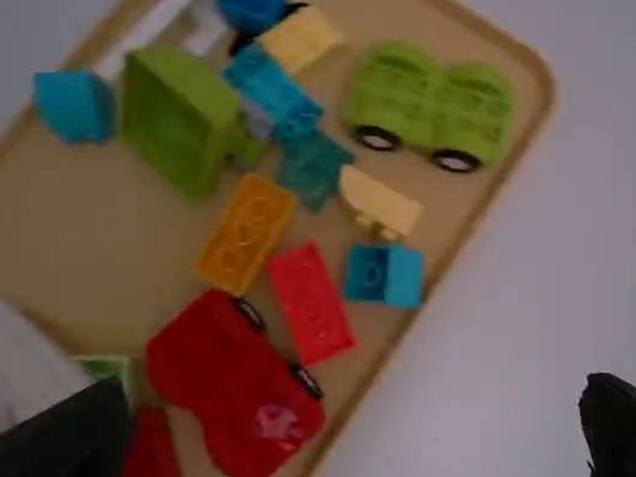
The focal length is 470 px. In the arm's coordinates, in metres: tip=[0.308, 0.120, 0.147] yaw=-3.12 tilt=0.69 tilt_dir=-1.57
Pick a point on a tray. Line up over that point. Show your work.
Tray: at (34, 228)
Going straight down, the gripper lands at: (354, 362)
Gap right in the image: about -0.192 m
Gap up in the image: about 0.079 m
Image right, in the arm's axes = (cos(yaw), sin(yaw)) = (cos(-3.12), sin(-3.12)) = (-1.000, -0.022)
Image up, in the arm's axes = (-sin(yaw), cos(yaw)) = (0.022, -1.000)
Move = gap right * image right + gap up * image up = -0.192 * (-1.000, -0.022) + 0.079 * (0.022, -1.000) = (0.194, -0.075) m
Target = tip + move = (0.308, 0.120) + (0.194, -0.075) = (0.502, 0.045) m
Distance to move = sqrt(0.194^2 + (-0.075)^2) = 0.208 m
Lined up before the move (within 0.02 m)? 0.208 >= 0.02, so no
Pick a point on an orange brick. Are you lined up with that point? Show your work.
Orange brick: at (246, 233)
Going straight down, the gripper lands at: (354, 362)
Gap right in the image: about -0.059 m
Gap up in the image: about 0.071 m
Image right, in the arm's axes = (cos(yaw), sin(yaw)) = (cos(-3.12), sin(-3.12)) = (-1.000, -0.022)
Image up, in the arm's axes = (-sin(yaw), cos(yaw)) = (0.022, -1.000)
Move = gap right * image right + gap up * image up = -0.059 * (-1.000, -0.022) + 0.071 * (0.022, -1.000) = (0.061, -0.070) m
Target = tip + move = (0.308, 0.120) + (0.061, -0.070) = (0.369, 0.050) m
Distance to move = sqrt(0.061^2 + (-0.070)^2) = 0.093 m
Lined up (within 0.02 m)? 0.093 >= 0.02, so no
